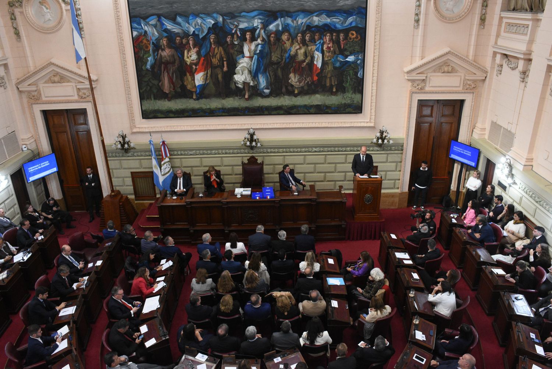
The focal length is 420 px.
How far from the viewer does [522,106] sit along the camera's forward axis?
9.77 meters

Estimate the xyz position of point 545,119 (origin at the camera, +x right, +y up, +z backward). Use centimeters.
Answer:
(586, 140, -908)

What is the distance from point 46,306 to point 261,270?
3913mm

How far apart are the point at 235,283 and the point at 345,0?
7.73m

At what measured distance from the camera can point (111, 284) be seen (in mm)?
9328

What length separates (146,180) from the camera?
12453 millimetres

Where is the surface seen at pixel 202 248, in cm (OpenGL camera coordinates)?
(-155, -135, -880)

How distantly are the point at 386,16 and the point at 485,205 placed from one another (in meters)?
5.56

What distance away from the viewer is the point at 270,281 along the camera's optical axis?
28.3 feet

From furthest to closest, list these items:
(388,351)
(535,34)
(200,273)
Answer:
(535,34) → (200,273) → (388,351)

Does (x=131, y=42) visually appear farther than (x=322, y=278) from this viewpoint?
Yes

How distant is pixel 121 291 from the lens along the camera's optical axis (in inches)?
288

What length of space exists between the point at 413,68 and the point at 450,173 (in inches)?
136

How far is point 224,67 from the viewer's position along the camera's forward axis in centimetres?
1140

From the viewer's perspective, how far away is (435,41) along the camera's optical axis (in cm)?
1126

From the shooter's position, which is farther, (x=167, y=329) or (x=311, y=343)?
(x=167, y=329)

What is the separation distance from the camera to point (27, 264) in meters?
8.96

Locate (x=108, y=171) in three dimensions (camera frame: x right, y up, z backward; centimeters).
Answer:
(-494, 37, -1226)

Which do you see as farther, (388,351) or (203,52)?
(203,52)

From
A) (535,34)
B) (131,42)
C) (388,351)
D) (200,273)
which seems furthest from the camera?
(131,42)

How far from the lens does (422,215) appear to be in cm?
1028

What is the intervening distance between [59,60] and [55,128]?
2020mm

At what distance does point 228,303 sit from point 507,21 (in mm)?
9550
